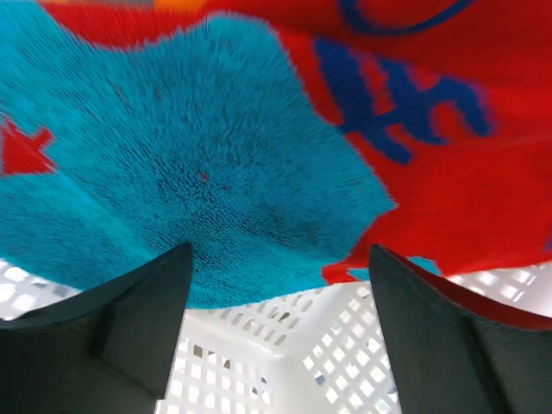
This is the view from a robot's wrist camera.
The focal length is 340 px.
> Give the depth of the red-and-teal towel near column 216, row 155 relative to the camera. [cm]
13.3 centimetres
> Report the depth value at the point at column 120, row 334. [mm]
80 millimetres
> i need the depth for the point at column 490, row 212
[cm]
16.0 centimetres
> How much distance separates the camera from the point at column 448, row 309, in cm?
7.8 centimetres
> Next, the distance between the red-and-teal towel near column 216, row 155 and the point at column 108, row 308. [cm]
7.2 centimetres
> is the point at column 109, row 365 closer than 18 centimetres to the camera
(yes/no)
Yes
